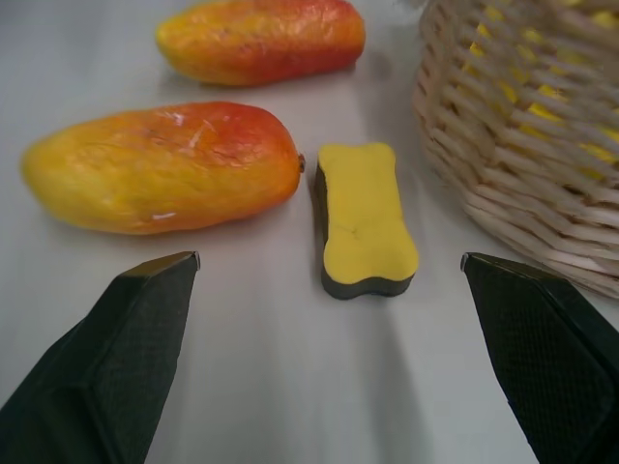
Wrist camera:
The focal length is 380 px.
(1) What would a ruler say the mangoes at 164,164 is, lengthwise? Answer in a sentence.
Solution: The object referred to as the mangoes at 164,164 is roughly 10.6 cm long.
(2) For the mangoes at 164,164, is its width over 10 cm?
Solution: no
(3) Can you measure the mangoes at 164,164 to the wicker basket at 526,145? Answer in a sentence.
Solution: The straight-line distance between the mangoes at 164,164 and the wicker basket at 526,145 is 13.4 cm.
